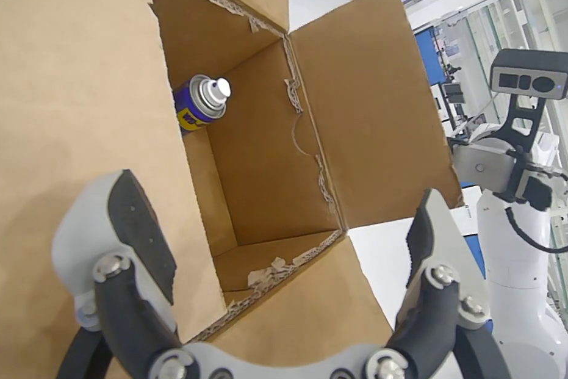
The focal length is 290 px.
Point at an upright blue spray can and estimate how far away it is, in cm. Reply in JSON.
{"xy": [200, 103], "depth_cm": 26.8}
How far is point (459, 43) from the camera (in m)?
5.639
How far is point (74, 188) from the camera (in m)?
0.115
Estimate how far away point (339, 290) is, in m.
0.266
